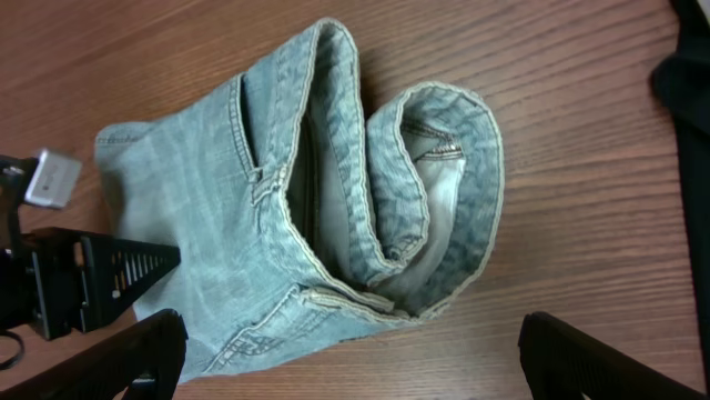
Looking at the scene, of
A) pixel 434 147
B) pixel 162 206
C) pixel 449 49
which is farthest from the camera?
pixel 162 206

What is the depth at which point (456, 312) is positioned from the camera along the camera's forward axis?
276mm

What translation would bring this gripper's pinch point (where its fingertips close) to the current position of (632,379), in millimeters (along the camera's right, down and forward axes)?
(47, -5, -35)

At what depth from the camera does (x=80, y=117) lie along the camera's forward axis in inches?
15.19

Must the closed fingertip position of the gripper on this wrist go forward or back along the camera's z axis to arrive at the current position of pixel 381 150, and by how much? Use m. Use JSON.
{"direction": "forward", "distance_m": 0.123}

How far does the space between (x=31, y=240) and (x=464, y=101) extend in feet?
1.016

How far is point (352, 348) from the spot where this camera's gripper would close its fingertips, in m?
0.226

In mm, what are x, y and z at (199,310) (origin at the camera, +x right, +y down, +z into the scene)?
(-126, 93, 297)

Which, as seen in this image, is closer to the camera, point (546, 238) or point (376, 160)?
point (376, 160)

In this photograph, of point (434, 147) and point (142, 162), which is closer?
point (434, 147)

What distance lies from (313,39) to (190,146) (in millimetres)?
150

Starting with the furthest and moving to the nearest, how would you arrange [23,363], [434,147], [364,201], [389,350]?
[23,363] > [389,350] > [434,147] > [364,201]

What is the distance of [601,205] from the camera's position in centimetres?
24.5

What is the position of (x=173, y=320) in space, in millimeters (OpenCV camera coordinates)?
(-45, 31, 90)

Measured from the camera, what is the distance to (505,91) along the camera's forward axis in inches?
10.27

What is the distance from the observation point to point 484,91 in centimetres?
26.5

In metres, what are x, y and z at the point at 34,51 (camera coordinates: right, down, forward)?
(-0.359, -0.166, 0.404)

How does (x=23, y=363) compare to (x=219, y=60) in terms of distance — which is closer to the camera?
(x=219, y=60)

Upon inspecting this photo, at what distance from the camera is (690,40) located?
22.0 cm

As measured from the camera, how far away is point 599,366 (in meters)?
0.066

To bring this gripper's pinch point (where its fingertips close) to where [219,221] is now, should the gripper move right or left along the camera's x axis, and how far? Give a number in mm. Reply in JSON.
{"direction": "left", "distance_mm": 104}

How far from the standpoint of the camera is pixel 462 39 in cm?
26.8

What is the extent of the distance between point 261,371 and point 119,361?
11.44 inches

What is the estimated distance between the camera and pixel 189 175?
301mm

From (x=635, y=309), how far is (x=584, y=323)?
0.107 feet

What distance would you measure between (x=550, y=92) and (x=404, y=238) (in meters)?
0.149

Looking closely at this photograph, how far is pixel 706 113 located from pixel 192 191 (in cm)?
35.4
